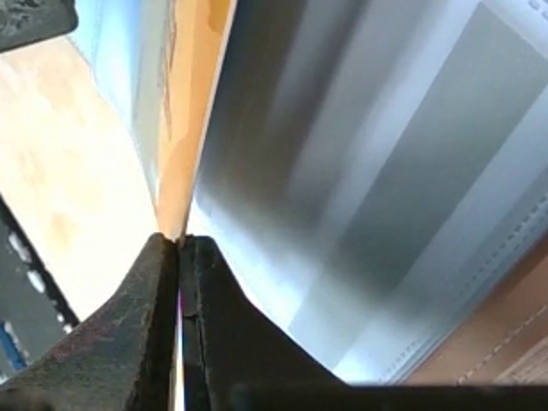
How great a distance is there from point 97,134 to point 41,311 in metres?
0.106

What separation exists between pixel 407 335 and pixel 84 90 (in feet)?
0.406

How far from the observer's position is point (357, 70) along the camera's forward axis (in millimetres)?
123

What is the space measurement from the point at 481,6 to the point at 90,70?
13.1cm

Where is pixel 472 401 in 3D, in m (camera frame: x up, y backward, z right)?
(-0.008, -0.035, 0.009)

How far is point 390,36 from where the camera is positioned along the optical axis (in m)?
0.116

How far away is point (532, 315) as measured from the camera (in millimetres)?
116

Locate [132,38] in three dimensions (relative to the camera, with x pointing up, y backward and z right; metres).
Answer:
(0.037, -0.169, -0.032)

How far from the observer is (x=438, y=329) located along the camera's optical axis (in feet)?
0.423

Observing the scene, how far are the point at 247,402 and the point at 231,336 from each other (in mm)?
60

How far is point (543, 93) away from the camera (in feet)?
0.330

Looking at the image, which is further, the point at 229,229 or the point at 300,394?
the point at 229,229

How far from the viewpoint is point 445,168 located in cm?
11.6

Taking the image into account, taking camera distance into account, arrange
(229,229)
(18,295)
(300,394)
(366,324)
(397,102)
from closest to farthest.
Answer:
(300,394) < (397,102) < (366,324) < (229,229) < (18,295)

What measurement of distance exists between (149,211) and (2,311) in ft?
0.509

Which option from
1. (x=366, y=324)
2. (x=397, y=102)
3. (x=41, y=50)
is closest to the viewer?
(x=397, y=102)

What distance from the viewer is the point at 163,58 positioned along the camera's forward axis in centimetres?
14.1

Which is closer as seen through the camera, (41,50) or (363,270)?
(363,270)

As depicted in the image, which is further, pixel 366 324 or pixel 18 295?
pixel 18 295

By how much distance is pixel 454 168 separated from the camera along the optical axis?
0.378 feet

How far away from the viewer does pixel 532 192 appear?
0.107 metres

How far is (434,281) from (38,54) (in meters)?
0.156

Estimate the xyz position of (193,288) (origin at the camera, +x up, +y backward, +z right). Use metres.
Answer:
(-0.012, -0.115, -0.012)
